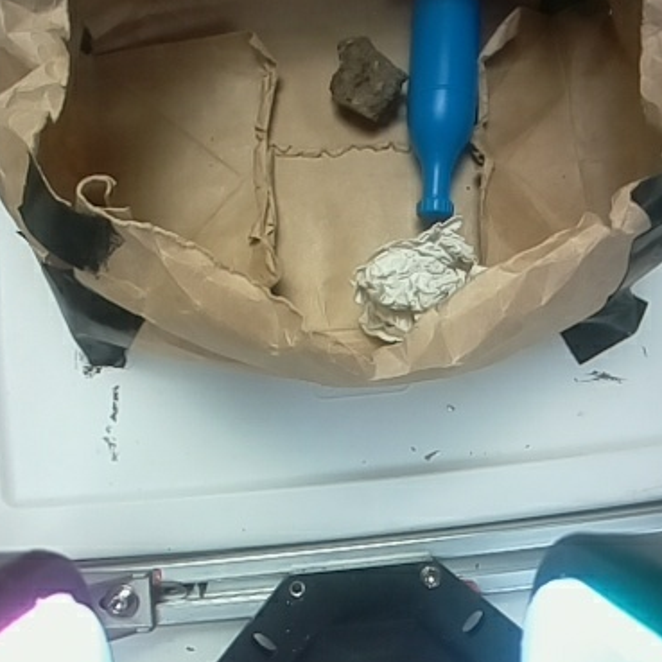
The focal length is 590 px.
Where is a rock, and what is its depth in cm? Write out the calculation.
Position in the image: (366, 79)
Edge pixels: (337, 67), (403, 97)
Apparent size = √((403 - 337)² + (97 - 67)²) = 72 px
True size ≈ 3.4 cm
Distance = focal length · true size / apparent size = 590 · 3.4 / 72 = 27.9 cm
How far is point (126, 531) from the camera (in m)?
0.28
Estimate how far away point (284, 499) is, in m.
0.28
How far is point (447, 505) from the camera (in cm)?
27.4
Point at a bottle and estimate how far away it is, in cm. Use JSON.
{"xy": [442, 87], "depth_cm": 26.4}
